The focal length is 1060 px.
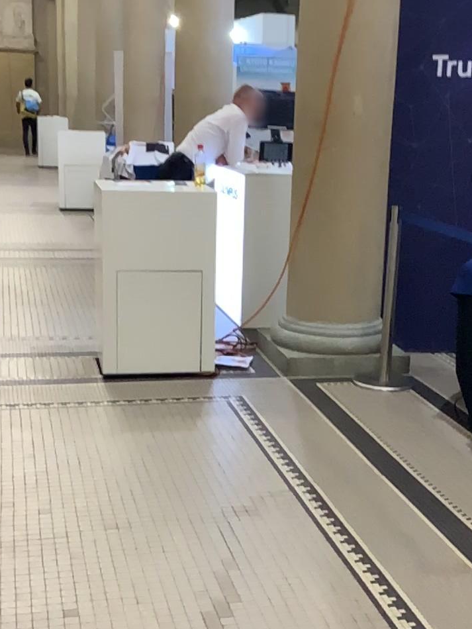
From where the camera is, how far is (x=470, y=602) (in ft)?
10.1

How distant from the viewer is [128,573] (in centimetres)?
325

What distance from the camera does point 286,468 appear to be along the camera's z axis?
13.7ft

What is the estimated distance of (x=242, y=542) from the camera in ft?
11.5

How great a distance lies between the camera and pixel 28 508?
3725mm

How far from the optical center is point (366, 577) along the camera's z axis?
324 cm

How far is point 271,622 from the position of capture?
2965 mm
